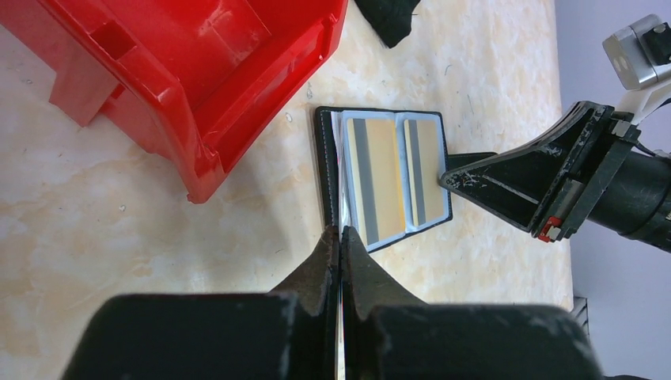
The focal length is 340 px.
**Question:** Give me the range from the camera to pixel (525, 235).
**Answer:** roughly 18.8 in

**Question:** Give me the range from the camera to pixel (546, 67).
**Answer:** roughly 22.8 in

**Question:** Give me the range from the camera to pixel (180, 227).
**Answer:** roughly 6.4 in

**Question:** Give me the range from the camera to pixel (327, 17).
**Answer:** roughly 6.7 in

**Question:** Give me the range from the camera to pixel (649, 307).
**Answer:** roughly 24.4 in

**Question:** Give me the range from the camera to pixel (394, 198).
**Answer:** roughly 10.1 in

